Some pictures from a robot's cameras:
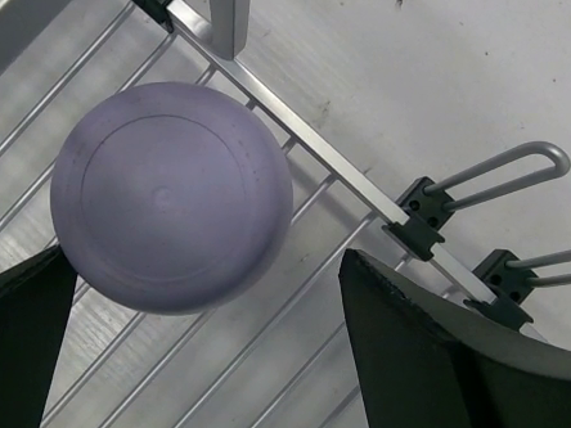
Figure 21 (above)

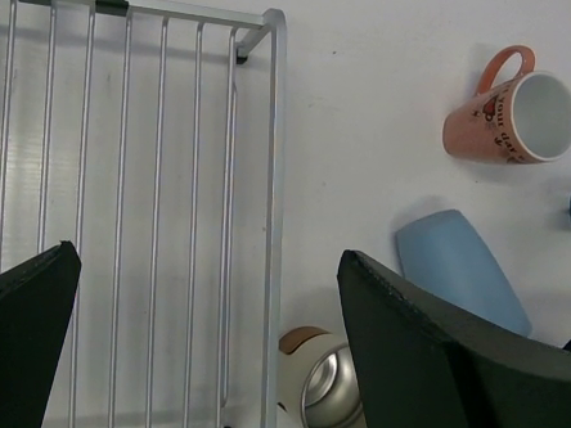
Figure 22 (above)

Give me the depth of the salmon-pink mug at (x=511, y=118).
Roughly 365 mm.
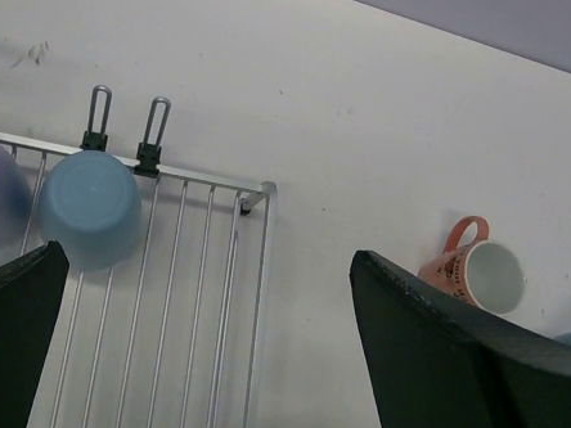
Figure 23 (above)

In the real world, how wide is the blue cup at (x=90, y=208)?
Roughly 62 mm.
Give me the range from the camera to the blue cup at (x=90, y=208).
Roughly 303 mm.
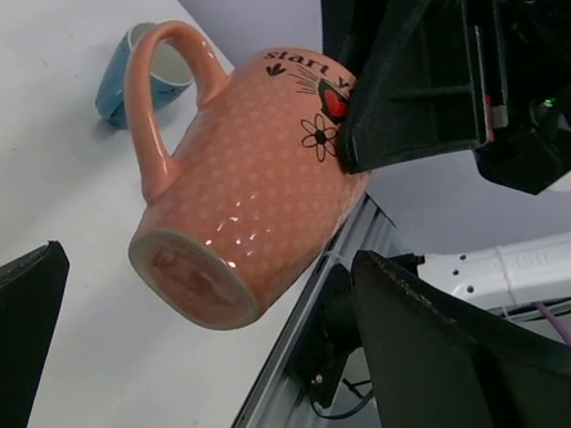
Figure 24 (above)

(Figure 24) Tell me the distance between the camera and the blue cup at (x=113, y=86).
Roughly 509 mm.
